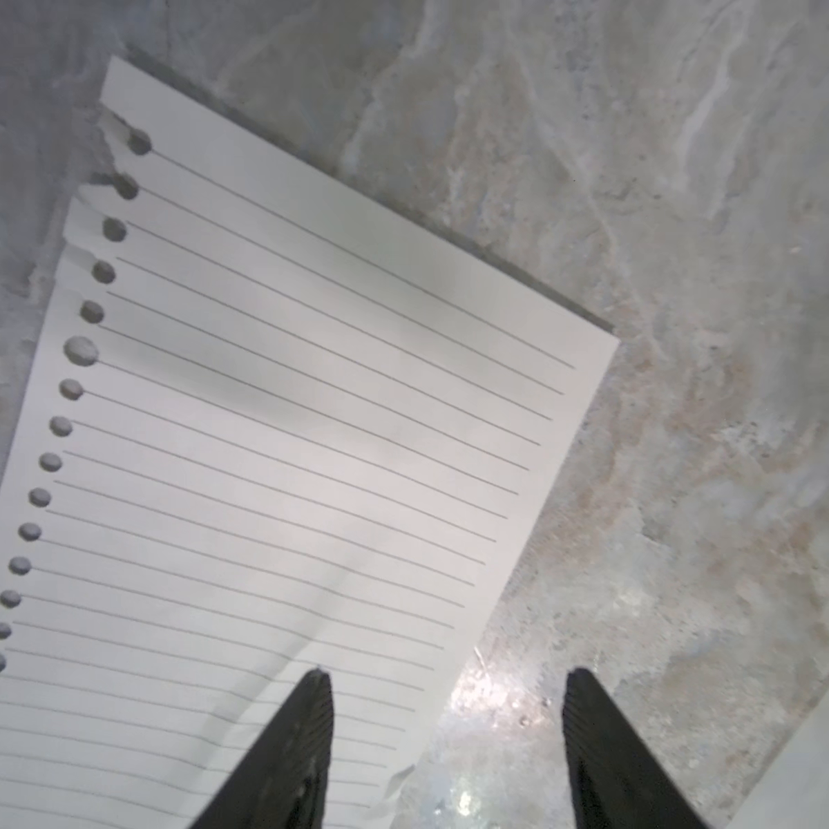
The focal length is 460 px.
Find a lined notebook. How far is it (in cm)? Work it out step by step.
Pixel: (305, 404)
Opposite edges: (12, 444), (506, 580)
Size in the image = √((506 - 12)² + (580 - 444)²) = 512 px
Actual size ≈ 14.7 cm
Distance = focal length × actual size / size in the image = 460 × 14.7 / 512 = 13.2 cm
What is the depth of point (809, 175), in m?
0.143
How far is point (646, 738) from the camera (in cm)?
19.0
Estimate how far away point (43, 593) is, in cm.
13.3
